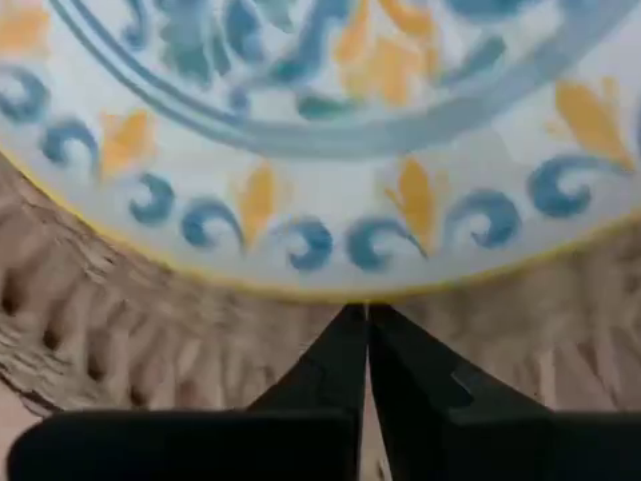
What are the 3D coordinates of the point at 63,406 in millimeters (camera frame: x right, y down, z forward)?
(-92, 59, 154)

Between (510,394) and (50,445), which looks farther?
(510,394)

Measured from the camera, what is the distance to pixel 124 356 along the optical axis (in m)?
0.147

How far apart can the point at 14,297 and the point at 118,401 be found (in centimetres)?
5.0

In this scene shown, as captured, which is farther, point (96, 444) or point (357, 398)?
point (357, 398)

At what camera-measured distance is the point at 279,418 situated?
0.034 metres

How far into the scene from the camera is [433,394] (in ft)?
0.203

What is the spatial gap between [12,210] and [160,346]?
2.65 inches

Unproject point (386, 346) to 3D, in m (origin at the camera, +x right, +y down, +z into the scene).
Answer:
(0.013, 0.020, 0.082)

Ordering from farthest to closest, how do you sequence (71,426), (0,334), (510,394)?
(0,334) → (510,394) → (71,426)

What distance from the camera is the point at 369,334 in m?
0.089

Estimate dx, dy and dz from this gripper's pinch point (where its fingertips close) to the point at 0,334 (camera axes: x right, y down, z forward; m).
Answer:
(-0.123, 0.013, 0.041)

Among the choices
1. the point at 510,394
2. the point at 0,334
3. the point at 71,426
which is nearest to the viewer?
the point at 71,426

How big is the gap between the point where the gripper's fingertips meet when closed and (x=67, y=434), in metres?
0.081

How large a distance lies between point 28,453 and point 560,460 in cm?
4.3

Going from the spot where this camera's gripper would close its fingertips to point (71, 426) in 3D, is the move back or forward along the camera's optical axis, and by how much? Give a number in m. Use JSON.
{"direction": "back", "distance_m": 0.075}

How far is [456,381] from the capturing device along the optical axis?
65mm

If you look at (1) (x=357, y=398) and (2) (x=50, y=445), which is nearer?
(2) (x=50, y=445)

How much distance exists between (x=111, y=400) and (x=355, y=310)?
0.340ft

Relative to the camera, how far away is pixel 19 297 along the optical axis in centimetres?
14.7

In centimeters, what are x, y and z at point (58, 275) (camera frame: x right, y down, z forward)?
(-8.9, 1.2, 14.6)

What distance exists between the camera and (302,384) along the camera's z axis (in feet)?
0.210

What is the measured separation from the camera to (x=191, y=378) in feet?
0.473

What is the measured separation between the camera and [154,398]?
147 millimetres
